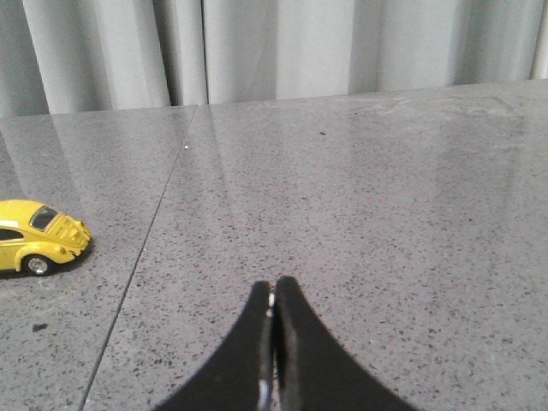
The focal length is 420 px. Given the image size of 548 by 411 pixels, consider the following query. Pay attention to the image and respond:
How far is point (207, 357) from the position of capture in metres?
0.206

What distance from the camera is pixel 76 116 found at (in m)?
0.627

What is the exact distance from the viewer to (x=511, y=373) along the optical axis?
0.190m

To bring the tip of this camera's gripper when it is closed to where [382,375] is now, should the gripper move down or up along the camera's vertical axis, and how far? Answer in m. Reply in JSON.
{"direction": "down", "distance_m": 0.049}

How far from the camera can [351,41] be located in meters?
0.645

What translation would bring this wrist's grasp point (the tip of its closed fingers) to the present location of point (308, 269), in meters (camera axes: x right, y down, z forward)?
(0.020, 0.014, 0.148)

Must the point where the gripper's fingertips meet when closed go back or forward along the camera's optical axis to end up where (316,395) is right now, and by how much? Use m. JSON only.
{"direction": "back", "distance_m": 0.053}

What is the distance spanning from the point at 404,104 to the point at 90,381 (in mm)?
534

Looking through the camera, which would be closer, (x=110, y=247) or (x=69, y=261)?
(x=69, y=261)

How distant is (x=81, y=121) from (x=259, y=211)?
1.275ft

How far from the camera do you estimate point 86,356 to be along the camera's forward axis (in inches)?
8.30

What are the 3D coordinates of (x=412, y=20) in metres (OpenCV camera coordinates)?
(0.219, -0.272, 0.660)

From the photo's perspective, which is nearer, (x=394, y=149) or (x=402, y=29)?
(x=394, y=149)

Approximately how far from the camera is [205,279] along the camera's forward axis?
261 millimetres

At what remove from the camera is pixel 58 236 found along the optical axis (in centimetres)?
27.3

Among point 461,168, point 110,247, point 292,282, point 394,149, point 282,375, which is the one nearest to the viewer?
point 282,375

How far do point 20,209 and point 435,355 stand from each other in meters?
0.260

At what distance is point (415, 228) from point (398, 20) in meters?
0.476

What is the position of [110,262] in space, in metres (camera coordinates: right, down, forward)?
(-0.108, 0.045, 0.284)

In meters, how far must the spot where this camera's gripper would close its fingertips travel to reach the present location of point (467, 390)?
0.118

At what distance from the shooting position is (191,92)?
662 mm

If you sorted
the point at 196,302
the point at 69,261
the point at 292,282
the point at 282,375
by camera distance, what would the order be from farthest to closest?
the point at 69,261
the point at 196,302
the point at 292,282
the point at 282,375

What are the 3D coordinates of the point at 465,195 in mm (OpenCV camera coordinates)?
(156, 0, 342)

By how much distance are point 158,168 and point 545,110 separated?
0.483 metres

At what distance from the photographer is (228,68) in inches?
25.63

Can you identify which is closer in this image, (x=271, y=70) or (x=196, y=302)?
(x=196, y=302)

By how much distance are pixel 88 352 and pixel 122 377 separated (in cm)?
2.7
